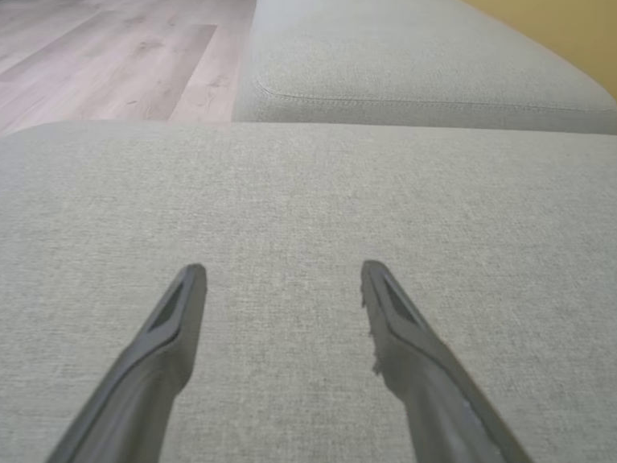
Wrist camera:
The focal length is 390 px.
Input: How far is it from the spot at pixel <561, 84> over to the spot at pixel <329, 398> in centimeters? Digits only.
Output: 60.6
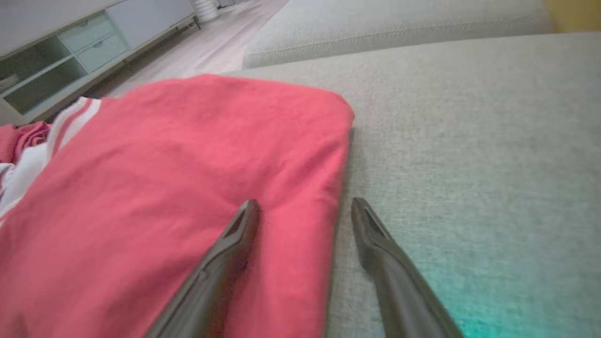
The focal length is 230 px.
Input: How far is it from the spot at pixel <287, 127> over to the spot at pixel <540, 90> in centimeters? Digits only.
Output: 14.5
